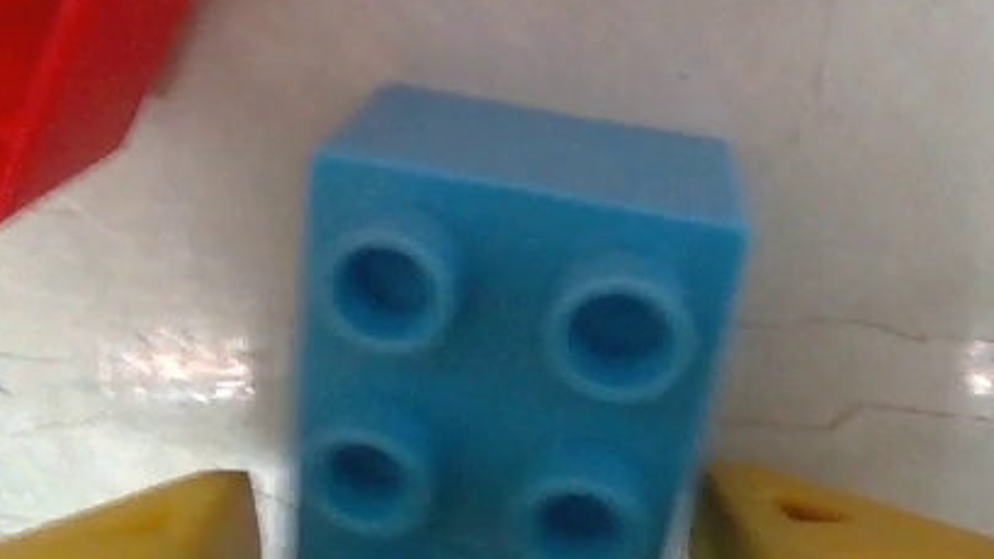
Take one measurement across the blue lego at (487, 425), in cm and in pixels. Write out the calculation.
Real size ≈ 3.1 cm
Edges: (299, 409), (698, 445)
Apparent size = √((698 - 299)² + (445 - 409)²) = 401 px
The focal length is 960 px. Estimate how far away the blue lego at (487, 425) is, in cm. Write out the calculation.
Depth = focal length × real size / apparent size = 960 × 3.1 / 401 = 7.4 cm
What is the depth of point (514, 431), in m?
0.07
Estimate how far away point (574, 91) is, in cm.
8.3
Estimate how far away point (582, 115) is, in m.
0.08
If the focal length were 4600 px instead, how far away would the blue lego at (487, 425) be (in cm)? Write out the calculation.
Depth = focal length × real size / apparent size = 4600 × 3.1 / 401 = 35.6 cm
